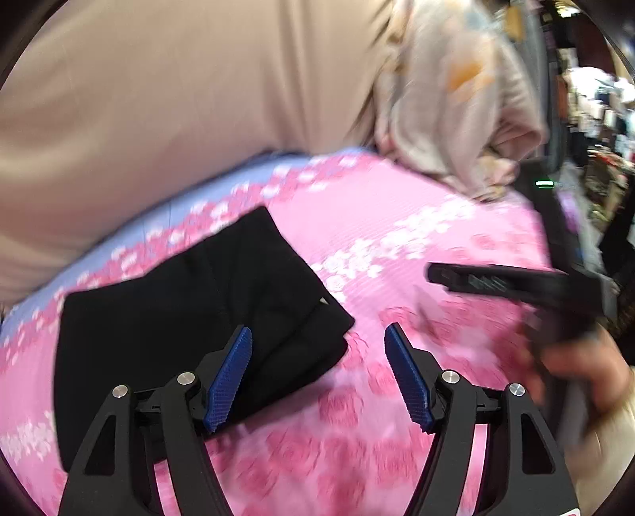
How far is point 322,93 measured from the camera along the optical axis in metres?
0.445

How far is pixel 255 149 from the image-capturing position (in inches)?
19.20

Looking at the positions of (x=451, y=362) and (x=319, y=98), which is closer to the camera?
(x=451, y=362)

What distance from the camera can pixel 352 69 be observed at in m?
0.425

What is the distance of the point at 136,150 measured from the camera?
0.991 ft

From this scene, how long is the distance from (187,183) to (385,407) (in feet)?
1.719

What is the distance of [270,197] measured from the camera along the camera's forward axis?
0.449 m

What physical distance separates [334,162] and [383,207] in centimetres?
22.8

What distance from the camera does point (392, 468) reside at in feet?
0.419

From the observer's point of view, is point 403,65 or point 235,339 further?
point 403,65

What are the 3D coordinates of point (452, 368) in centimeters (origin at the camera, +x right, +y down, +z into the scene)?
(11.9, 9.2, 18.2)

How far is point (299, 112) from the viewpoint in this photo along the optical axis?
0.458m

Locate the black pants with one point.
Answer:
(191,318)

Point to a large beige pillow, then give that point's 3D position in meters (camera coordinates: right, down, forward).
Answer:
(179, 99), at (-0.243, -0.285, 0.296)

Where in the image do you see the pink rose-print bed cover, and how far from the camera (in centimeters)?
(397, 246), 31.7 centimeters

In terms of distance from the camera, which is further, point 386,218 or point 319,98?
point 319,98

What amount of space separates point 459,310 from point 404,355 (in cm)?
17.7

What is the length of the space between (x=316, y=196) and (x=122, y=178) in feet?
1.240

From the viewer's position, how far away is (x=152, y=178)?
36.6 centimetres

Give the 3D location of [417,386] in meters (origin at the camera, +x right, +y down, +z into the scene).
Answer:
(0.034, 0.042, 0.074)
